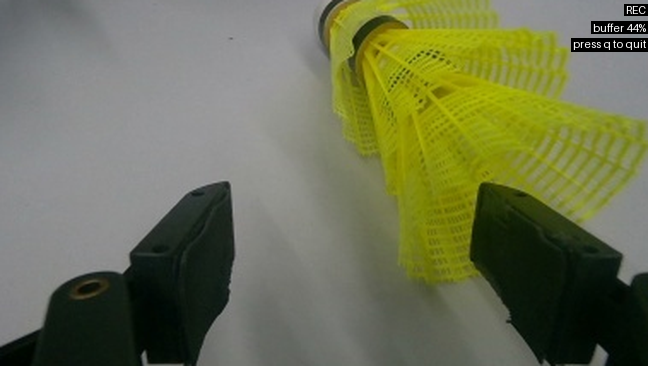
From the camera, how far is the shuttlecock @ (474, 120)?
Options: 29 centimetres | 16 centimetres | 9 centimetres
9 centimetres
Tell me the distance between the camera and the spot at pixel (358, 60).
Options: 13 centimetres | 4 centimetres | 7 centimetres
13 centimetres
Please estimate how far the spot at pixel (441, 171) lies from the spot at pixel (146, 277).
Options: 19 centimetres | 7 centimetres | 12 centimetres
7 centimetres
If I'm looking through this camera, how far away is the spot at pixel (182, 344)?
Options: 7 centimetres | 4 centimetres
7 centimetres
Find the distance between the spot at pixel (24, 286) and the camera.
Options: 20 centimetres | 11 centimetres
11 centimetres
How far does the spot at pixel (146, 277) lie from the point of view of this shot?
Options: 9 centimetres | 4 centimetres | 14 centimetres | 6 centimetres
6 centimetres
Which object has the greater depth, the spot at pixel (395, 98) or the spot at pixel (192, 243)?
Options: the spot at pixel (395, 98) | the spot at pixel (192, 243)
the spot at pixel (395, 98)
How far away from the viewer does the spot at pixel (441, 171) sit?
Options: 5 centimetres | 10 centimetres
10 centimetres
